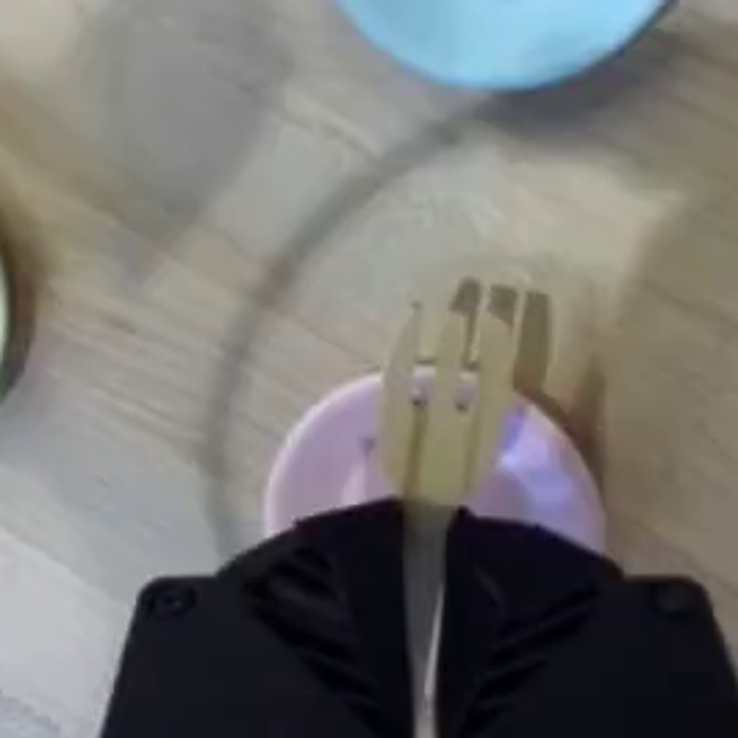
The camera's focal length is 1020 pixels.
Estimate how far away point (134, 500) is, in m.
0.259
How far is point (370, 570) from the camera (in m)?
0.163
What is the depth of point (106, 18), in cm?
22.9
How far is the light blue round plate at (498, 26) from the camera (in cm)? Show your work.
Physical size ≈ 5.9 cm
Edge pixels: (356, 24), (650, 24)
Apparent size = 650 − 356 = 294 px
Distance = focal length × physical size ÷ apparent size = 1020 × 5.9 ÷ 294 = 20.5 cm
